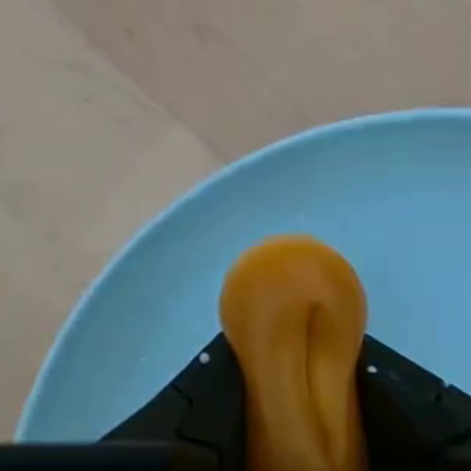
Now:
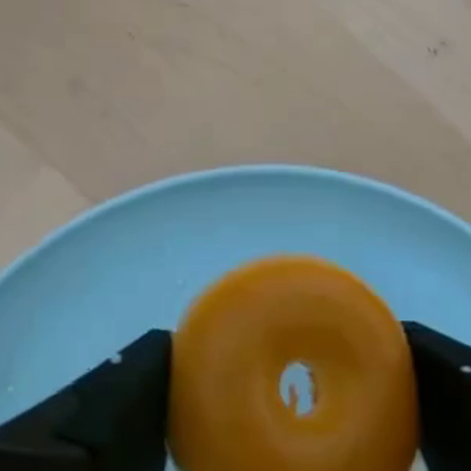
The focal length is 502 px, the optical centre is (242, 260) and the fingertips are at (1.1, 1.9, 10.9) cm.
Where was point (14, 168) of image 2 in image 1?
[142, 125]
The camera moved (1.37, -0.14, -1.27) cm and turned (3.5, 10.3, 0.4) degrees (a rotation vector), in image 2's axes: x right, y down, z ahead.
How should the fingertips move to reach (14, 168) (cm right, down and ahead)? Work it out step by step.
Match in image 1: (142, 125)
Lens distortion: small
Without the rotation = (142, 125) rotated by (-3.5, -10.3, -0.4) degrees = (45, 152)
Disparity in x = 45 - 14 = 31 px
Pixels from centre = 45 - 242 = -197 px
Depth = (focal length * move right - pixels from centre * move ahead) / disparity = (502 * 1.37 - (-197) * (-1.27)) / 31 = (687.74 - 250.19) / 31 = 437.55 / 31 = 14.1 cm
Right of the camera = (x - centre x) * depth / focal length = (14 - 242) * 14.1 / 502 = -6.4 cm
Down from the camera = (y - centre y) * depth / focal length = (168 - 260) * 14.1 / 502 = -2.6 cm
Offset = (right, down, depth) - fingertips = (-6.4, -2.6, 14.1) - (1.1, 1.9, 10.9) = (-7.5, -4.5, 3.2) cm
Between the fingers? no
